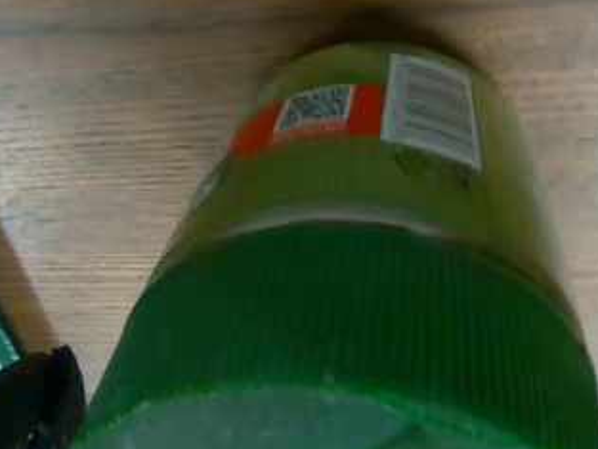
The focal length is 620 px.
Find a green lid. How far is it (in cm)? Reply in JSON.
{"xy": [346, 375], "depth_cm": 5.6}
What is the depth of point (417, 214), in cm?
7.4
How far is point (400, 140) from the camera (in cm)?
8.8
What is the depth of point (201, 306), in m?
0.067
